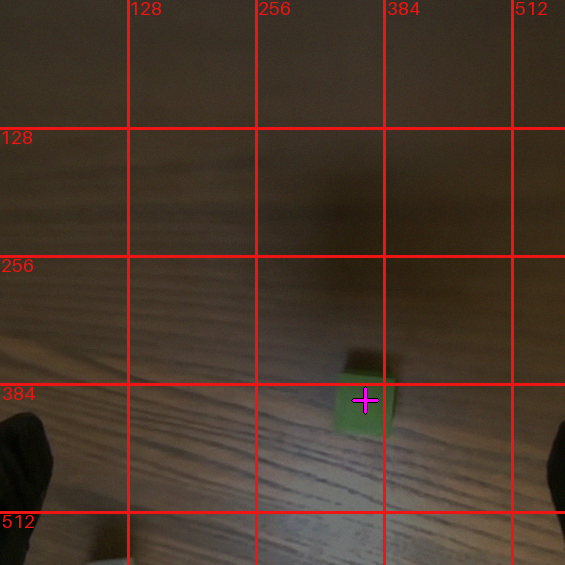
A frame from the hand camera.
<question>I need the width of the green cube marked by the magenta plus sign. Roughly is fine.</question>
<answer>3 cm</answer>
